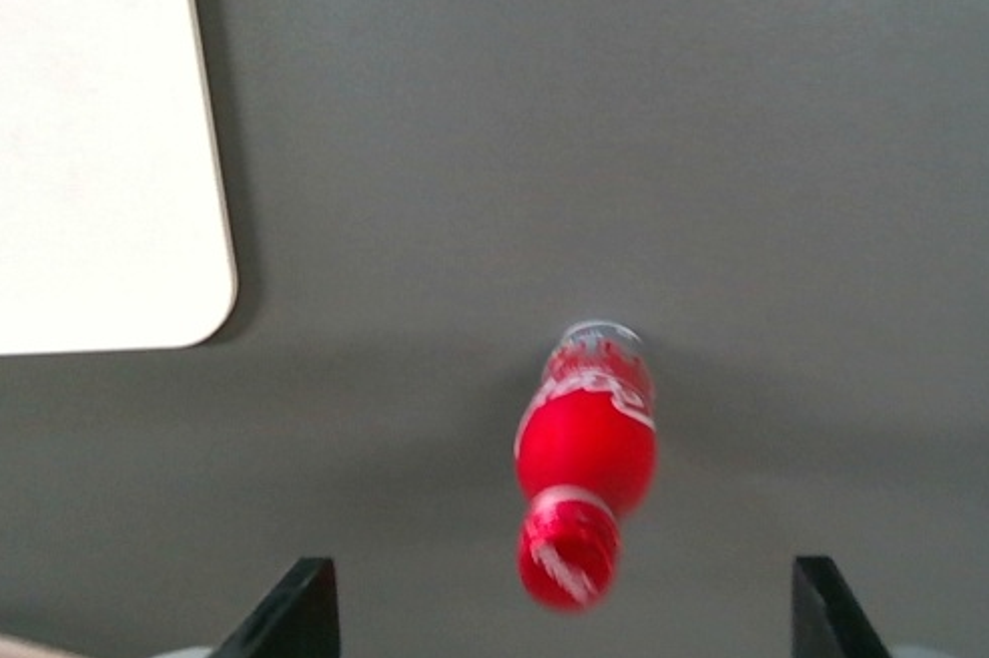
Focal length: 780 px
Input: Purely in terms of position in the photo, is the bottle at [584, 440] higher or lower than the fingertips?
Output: higher
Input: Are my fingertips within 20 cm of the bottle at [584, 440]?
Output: yes
